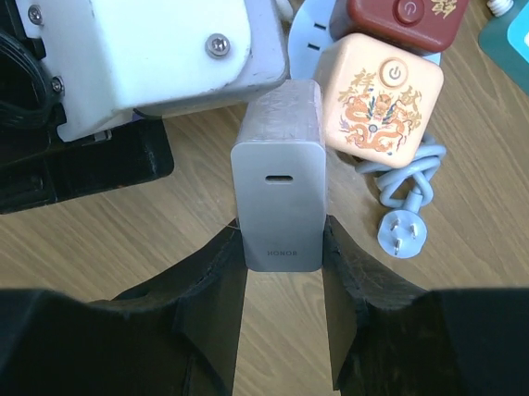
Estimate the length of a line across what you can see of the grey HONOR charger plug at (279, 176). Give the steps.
True size ≈ 2.9 cm
Edge pixels: (232, 178), (326, 175)
Apparent size = √((326 − 232)² + (178 − 175)²) = 94 px
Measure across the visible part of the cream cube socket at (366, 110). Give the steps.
True size ≈ 5.4 cm
Edge pixels: (349, 154), (391, 46)
Apparent size = √((391 − 349)² + (154 − 46)²) = 116 px
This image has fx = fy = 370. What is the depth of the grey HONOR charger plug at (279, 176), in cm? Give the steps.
Depth = focal length × true size / apparent size = 370 × 2.9 / 94 = 11.4 cm
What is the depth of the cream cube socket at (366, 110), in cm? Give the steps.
Depth = focal length × true size / apparent size = 370 × 5.4 / 116 = 17.2 cm
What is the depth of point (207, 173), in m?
0.266
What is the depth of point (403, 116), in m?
0.178
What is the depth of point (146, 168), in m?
0.136
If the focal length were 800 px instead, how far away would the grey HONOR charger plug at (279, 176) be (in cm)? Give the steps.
Depth = focal length × true size / apparent size = 800 × 2.9 / 94 = 24.7 cm
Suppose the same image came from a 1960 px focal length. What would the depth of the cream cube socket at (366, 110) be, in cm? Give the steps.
Depth = focal length × true size / apparent size = 1960 × 5.4 / 116 = 91.2 cm
